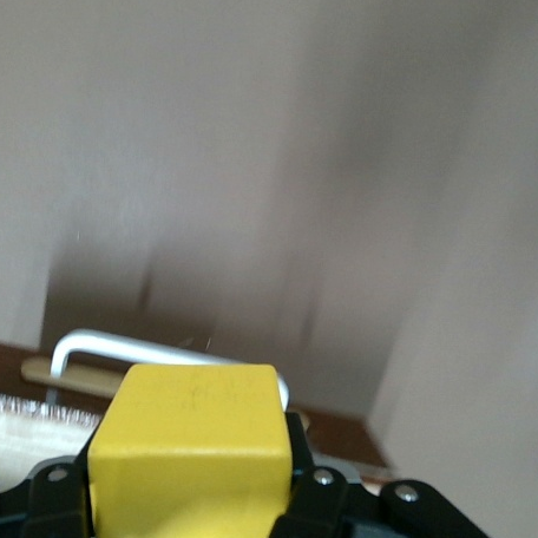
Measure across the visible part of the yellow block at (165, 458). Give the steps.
Real size ≈ 5.2 cm
Edges: (89, 458), (290, 458)
Size in pixels = 290 - 89 = 201 px
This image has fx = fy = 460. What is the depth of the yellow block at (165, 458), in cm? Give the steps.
Distance from the camera = focal length * real size / size in pixels = 460 * 5.2 / 201 = 11.9 cm
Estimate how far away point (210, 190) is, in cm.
44.4
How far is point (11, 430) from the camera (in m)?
0.367
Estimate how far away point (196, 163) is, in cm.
43.7
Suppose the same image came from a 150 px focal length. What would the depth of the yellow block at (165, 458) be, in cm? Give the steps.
Distance from the camera = focal length * real size / size in pixels = 150 * 5.2 / 201 = 3.9 cm
